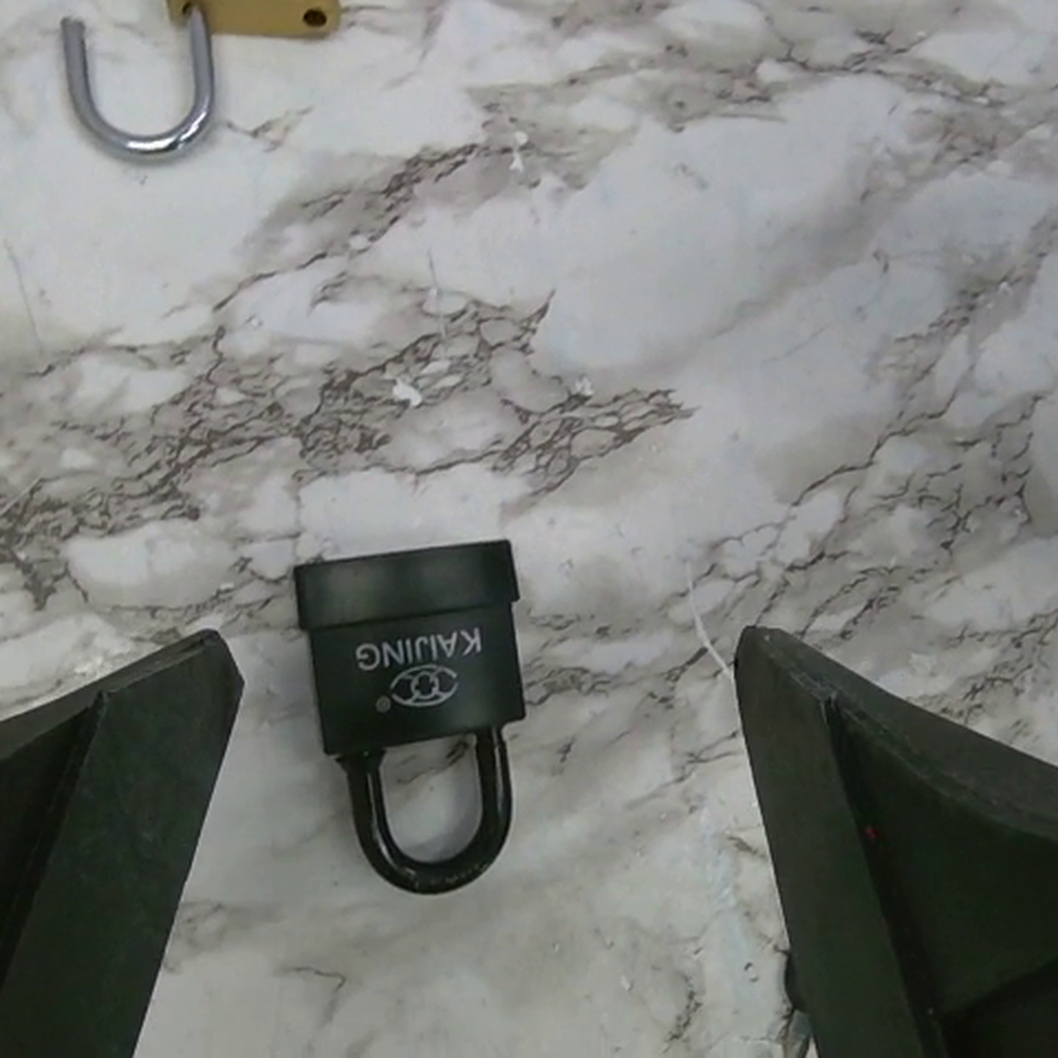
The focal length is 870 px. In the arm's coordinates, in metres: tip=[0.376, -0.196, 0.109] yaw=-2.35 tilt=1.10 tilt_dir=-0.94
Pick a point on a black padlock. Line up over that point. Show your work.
Black padlock: pixel (413, 640)
Going straight down, the gripper lands at: (412, 669)
Gap right in the picture ~ 0.000 m
Gap up in the picture ~ 0.007 m
Picture right, in the arm's axes = (cos(yaw), sin(yaw)) = (cos(-2.35), sin(-2.35)) = (-0.703, -0.711)
Picture up, in the arm's axes = (-sin(yaw), cos(yaw)) = (0.711, -0.703)
Move = gap right * picture right + gap up * picture up = 0.000 * (-0.703, -0.711) + 0.007 * (0.711, -0.703) = (0.005, -0.005) m
Target = tip + move = (0.376, -0.196) + (0.005, -0.005) = (0.381, -0.201) m
Length of the move = sqrt(0.005**2 + (-0.005)**2) = 0.007 m
Lined up to begin with (within 0.02 m)? 0.007 < 0.02, so yes
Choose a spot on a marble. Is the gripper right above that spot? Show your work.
Marble: pixel (710, 303)
Going straight down, the gripper lands at: (412, 669)
Gap right in the picture ~ 0.101 m
Gap up in the picture ~ 0.122 m
Picture right, in the arm's axes = (cos(yaw), sin(yaw)) = (cos(-2.35), sin(-2.35)) = (-0.703, -0.711)
Picture up, in the arm's axes = (-sin(yaw), cos(yaw)) = (0.711, -0.703)
Move = gap right * picture right + gap up * picture up = 0.101 * (-0.703, -0.711) + 0.122 * (0.711, -0.703) = (0.016, -0.158) m
Target = tip + move = (0.376, -0.196) + (0.016, -0.158) = (0.392, -0.354) m
Length of the move = sqrt(0.016**2 + (-0.158)**2) = 0.159 m
Lined up (within 0.02 m)? 0.159 >= 0.02, so no
